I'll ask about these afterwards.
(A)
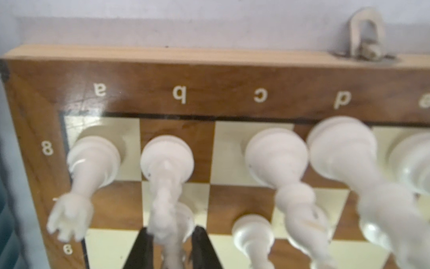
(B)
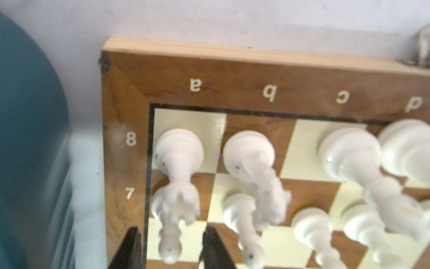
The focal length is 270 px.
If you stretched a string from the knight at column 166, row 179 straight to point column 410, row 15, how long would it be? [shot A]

0.093 m

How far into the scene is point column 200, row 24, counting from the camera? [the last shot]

0.092 m

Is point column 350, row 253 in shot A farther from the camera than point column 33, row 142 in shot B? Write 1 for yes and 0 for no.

1

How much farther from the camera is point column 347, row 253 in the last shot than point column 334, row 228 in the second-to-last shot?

0.024 m

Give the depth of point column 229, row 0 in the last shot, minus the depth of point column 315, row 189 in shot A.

-0.020 m

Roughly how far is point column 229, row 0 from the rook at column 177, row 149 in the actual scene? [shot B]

0.051 m

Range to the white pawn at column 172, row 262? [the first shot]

0.090 m

